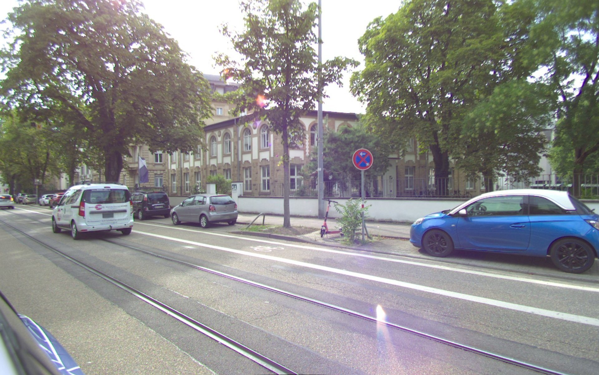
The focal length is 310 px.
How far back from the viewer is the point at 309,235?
10.4m

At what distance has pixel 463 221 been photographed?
674 cm

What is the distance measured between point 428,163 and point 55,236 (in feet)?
98.3

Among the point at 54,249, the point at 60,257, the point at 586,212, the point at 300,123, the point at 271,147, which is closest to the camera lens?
the point at 586,212

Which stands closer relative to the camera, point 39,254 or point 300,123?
point 39,254

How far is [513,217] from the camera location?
6.17 metres

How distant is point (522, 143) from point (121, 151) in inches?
994

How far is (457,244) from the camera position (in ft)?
22.0

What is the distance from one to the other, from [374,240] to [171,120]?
1946cm

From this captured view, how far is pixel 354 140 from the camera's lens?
66.8 feet

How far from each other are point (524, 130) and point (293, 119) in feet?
41.1

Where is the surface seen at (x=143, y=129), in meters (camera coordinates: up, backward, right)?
(3.52, -19.74, -9.58)

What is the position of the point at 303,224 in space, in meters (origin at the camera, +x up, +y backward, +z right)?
(-1.59, -13.44, 0.36)

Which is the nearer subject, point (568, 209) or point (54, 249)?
point (568, 209)

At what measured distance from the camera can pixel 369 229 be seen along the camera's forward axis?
11.2 m

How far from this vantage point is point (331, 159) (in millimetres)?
19371

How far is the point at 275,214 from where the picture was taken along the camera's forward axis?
17345mm

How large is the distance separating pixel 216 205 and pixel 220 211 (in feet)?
1.06

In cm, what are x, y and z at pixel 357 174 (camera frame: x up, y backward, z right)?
(75, -2037, 409)

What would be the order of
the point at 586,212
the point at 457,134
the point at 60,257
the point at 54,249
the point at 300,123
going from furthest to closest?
the point at 457,134
the point at 300,123
the point at 54,249
the point at 60,257
the point at 586,212

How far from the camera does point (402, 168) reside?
98.2 ft

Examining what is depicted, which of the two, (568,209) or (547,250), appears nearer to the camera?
(547,250)

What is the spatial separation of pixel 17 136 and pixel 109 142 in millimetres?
30553
